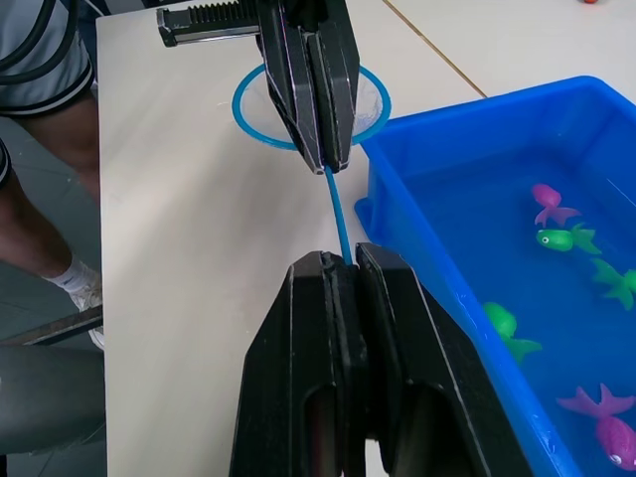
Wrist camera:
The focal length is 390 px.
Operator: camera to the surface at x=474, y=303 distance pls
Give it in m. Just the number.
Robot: 0.174
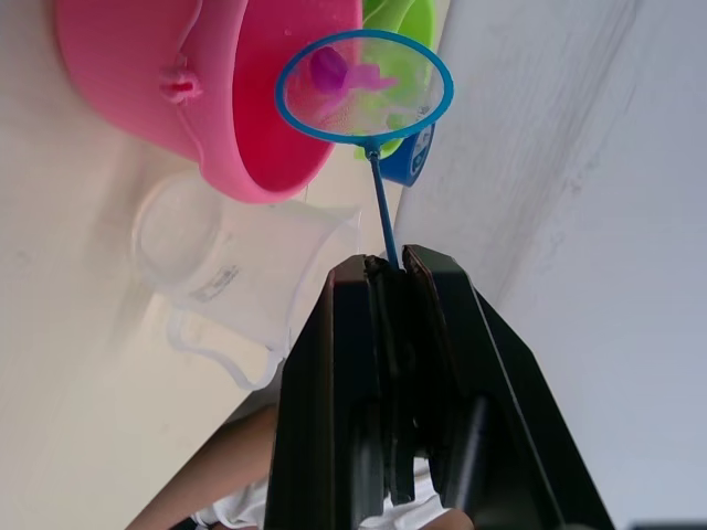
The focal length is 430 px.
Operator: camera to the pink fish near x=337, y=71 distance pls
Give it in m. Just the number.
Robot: 0.207
